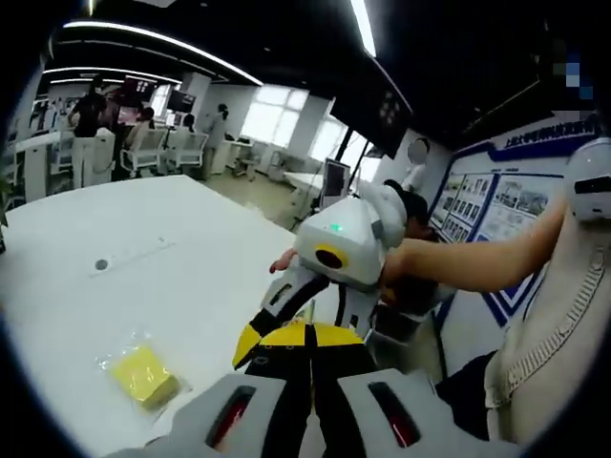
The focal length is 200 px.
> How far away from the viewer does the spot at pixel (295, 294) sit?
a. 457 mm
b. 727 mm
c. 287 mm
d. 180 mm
d.
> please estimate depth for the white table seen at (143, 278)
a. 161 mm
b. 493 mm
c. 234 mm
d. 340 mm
d.
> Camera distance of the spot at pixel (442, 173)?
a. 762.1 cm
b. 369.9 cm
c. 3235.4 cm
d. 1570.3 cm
b.
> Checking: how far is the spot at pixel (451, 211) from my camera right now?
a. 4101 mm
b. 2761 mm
b.
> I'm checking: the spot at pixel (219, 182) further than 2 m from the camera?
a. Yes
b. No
a.
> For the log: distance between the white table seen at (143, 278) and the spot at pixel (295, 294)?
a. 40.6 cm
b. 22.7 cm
a.
